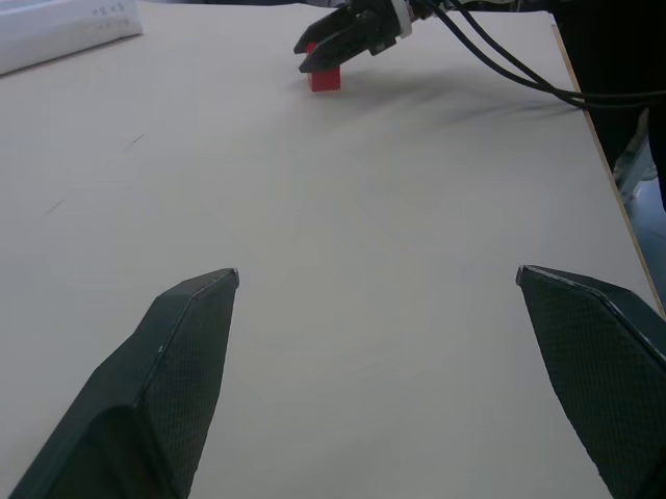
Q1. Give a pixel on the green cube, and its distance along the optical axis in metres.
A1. I'd need a view that shows the green cube, and this one doesn't.

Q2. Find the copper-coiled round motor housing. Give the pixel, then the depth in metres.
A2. The camera can't see the copper-coiled round motor housing from here.

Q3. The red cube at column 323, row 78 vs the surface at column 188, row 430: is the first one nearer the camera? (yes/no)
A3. No.

